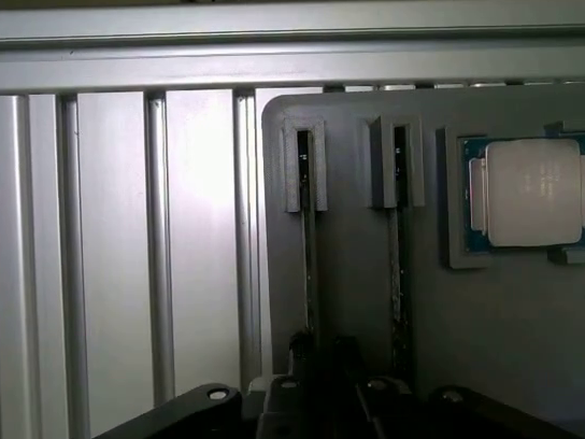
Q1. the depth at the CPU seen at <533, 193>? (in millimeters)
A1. The CPU seen at <533, 193> sits about 167 millimeters away.

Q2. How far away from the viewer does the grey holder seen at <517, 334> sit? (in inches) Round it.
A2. Estimated at 7 inches.

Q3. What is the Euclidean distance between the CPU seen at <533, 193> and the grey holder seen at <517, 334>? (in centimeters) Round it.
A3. Approximately 6 centimeters.

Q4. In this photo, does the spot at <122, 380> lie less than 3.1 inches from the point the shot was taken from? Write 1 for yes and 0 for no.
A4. 0

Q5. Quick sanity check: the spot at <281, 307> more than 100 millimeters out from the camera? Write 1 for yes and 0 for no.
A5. 1

